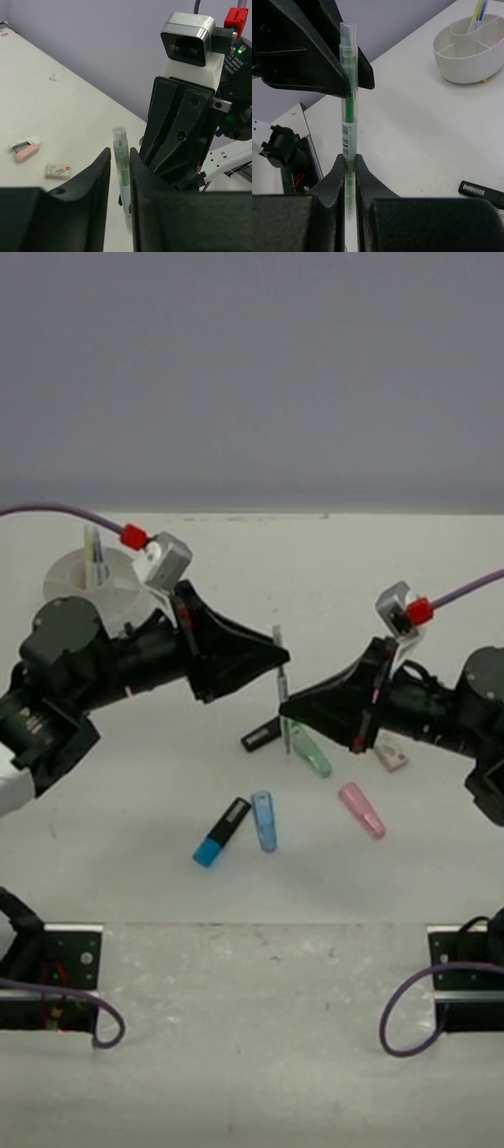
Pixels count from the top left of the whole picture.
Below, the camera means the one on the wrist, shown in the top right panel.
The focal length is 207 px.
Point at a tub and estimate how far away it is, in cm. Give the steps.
Pixel: (467, 65)
Edges: (468, 17), (475, 82)
Apparent span = √((475 - 468)² + (82 - 17)²) = 65 px
Real span ≈ 14.1 cm
Distance from the camera = focal length · real span / apparent span = 207 · 14.1 / 65 = 44.9 cm
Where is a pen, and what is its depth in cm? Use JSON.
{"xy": [348, 105], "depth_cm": 11.5}
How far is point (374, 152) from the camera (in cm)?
50.7
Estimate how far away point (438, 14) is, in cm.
71.0
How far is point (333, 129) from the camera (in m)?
0.628
